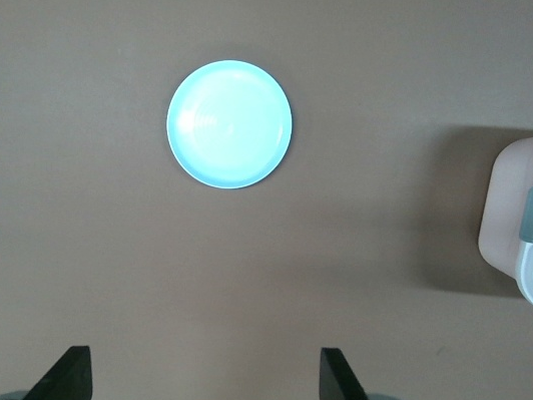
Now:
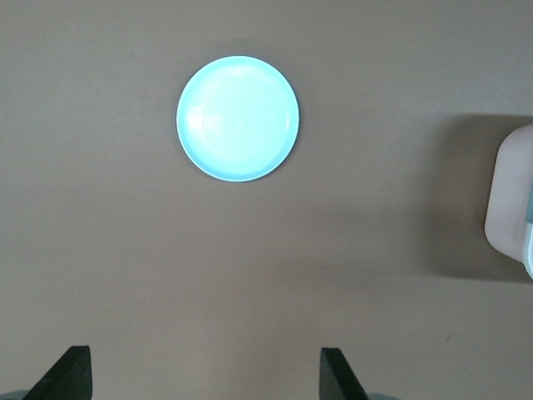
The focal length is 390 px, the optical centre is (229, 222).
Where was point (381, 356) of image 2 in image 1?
[370, 368]
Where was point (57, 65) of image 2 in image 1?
[46, 65]
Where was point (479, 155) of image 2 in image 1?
[474, 168]
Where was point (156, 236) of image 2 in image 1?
[145, 241]
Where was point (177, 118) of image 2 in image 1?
[168, 122]
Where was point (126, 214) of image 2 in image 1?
[114, 218]
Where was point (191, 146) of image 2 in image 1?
[182, 152]
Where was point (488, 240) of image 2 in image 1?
[481, 254]
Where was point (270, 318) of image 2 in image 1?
[258, 327]
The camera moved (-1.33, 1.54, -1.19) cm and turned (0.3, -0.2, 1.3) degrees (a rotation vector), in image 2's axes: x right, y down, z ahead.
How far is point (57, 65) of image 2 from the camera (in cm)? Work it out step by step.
Same point in image 1: (46, 65)
Lens distortion: small
Corrected for the turn = (46, 65) rotated by (-0.3, 0.2, -1.3) degrees = (45, 72)
Shift in x = 45 - 57 = -12 px
Pixels from centre = 45 - 229 = -184 px
Depth = (focal length × move right - pixels from centre × move ahead) / shift = (390 × (-1.33) - (-184) × (-1.19)) / (-12) = (-518.7 - 218.96) / (-12) = -737.66 / (-12) = 61.5 cm
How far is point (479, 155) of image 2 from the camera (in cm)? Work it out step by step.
Same point in image 1: (474, 168)
Lens distortion: small
Corrected for the turn = (474, 168) rotated by (-0.3, 0.2, -1.3) degrees = (474, 164)
Shift in y = 164 - 155 = 9 px, too small to triangulate
Estimated depth ≈ 59.6 cm
